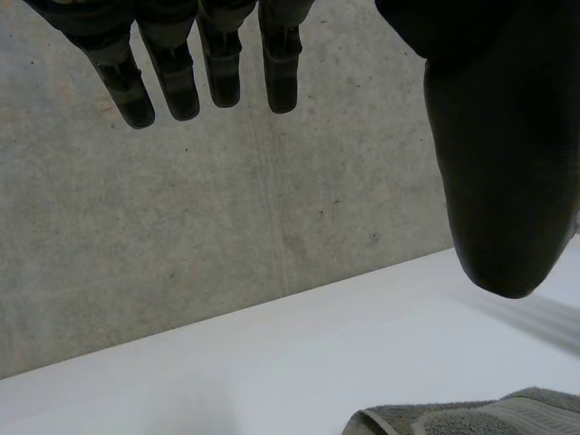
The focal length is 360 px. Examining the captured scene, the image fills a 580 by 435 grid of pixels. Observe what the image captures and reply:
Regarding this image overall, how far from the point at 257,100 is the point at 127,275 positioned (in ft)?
1.296

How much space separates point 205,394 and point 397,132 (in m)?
0.612

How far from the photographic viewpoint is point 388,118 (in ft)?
2.450

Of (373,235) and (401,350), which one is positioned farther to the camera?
(373,235)

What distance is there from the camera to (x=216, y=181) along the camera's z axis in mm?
653

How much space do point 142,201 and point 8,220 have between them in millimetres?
201

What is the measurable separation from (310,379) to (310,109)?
0.482 meters

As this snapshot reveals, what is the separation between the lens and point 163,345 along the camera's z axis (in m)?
0.606

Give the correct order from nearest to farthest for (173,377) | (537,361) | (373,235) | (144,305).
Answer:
(537,361)
(173,377)
(144,305)
(373,235)

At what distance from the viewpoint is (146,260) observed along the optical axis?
63.2 cm

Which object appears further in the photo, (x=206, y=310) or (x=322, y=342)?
(x=206, y=310)

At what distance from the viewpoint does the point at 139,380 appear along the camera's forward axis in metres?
0.523

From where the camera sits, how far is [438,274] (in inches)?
28.11

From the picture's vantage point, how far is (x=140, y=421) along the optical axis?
437mm

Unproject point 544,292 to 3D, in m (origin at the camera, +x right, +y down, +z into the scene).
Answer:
(0.421, 0.120, 0.587)

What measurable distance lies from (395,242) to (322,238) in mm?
179

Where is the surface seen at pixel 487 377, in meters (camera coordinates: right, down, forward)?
(0.227, 0.182, 0.408)

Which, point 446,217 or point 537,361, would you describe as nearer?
point 537,361

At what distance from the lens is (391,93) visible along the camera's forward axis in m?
0.741

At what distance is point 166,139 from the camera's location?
0.616 m

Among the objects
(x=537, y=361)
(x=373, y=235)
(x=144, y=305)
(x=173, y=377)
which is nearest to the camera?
(x=537, y=361)

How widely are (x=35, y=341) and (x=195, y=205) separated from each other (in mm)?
349

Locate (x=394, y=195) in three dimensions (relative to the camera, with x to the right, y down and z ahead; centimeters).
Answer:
(22.7, -5.5, 77.7)
